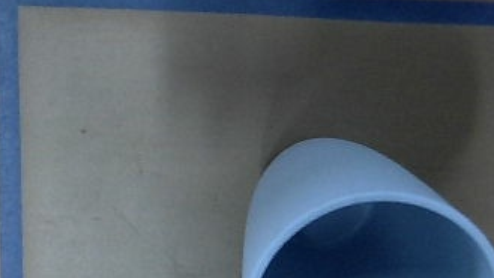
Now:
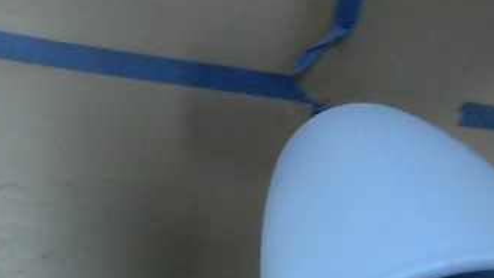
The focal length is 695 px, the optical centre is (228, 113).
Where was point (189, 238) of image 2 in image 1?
[456, 168]
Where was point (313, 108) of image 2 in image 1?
out of view
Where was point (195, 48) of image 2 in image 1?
out of view
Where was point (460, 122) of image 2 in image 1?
out of view
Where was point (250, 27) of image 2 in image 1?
out of view
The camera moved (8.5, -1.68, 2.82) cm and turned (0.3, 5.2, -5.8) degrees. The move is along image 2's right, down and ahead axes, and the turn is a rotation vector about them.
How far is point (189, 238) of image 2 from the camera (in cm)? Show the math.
Same point in image 1: (456, 168)
Lens distortion: small
With the camera's turn undone = (456, 168) rotated by (-0.3, -5.2, 5.8) degrees = (382, 189)
Parallax in x = 382 - 189 = 193 px
Pixels from centre = 382 - 228 = 154 px
Depth = (focal length * move right - pixels from centre * move ahead) / parallax = (695 * 8.5 - 154 * 2.82) / 193 = (5907.5 - 434.28) / 193 = 5473.22 / 193 = 28.4 cm
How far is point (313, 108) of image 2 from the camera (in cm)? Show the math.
Same point in image 1: out of view, so can't triangulate
Depth ~ 27.7 cm
